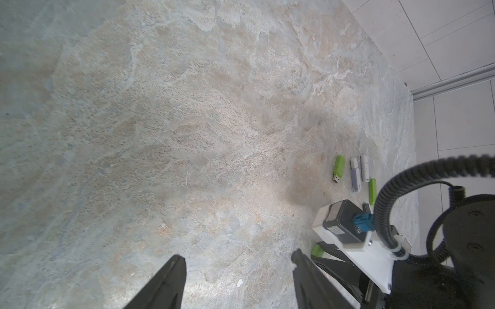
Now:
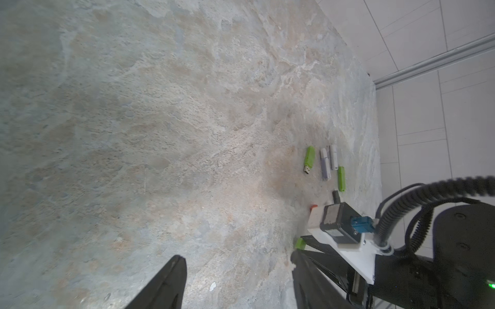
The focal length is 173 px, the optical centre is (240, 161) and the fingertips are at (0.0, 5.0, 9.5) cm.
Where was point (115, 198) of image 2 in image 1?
[162, 188]
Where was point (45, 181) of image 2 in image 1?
[111, 168]
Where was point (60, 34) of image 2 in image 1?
[131, 46]
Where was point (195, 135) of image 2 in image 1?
[231, 137]
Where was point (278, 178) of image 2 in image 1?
[306, 184]
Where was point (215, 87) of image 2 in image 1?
[251, 93]
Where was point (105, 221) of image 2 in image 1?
[153, 207]
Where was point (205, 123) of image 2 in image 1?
[240, 126]
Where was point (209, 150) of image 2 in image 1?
[243, 151]
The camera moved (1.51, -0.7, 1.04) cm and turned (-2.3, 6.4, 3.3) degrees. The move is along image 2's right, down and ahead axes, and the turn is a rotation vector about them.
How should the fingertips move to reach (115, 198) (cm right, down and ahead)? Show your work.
Match in image 1: (162, 188)
Lens distortion: small
With the camera's turn undone = (162, 188) rotated by (2.3, -6.4, -3.3) degrees = (140, 188)
Shift in x = 140 - 115 = 25 px
Pixels from centre = 140 - 240 = -100 px
Depth = (focal length × move right - pixels from centre × move ahead) / shift = (173 × 1.51 - (-100) × 1.04) / 25 = (261.23 - (-104)) / 25 = 365.23 / 25 = 14.6 cm
Right of the camera ≈ -10.6 cm
Down from the camera ≈ 2.9 cm
From the fingertips = (right, down, depth) - fingertips = (-10.6, 2.9, 14.6) - (0.0, 5.0, 9.5) = (-10.6, -2.1, 5.1) cm
Between the fingers? no
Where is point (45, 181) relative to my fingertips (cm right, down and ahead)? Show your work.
Match in image 1: (111, 168)
Lens distortion: small
With the camera's turn undone = (111, 168) rotated by (2.3, -6.4, -3.3) degrees = (79, 170)
Shift in x = 79 - 45 = 34 px
Pixels from centre = 79 - 240 = -161 px
Depth = (focal length × move right - pixels from centre × move ahead) / shift = (173 × 1.51 - (-161) × 1.04) / 34 = (261.23 - (-167.44)) / 34 = 428.67 / 34 = 12.6 cm
Right of the camera ≈ -14.3 cm
Down from the camera ≈ 1.3 cm
From the fingertips = (right, down, depth) - fingertips = (-14.3, 1.3, 12.6) - (0.0, 5.0, 9.5) = (-14.3, -3.7, 3.1) cm
Between the fingers? no
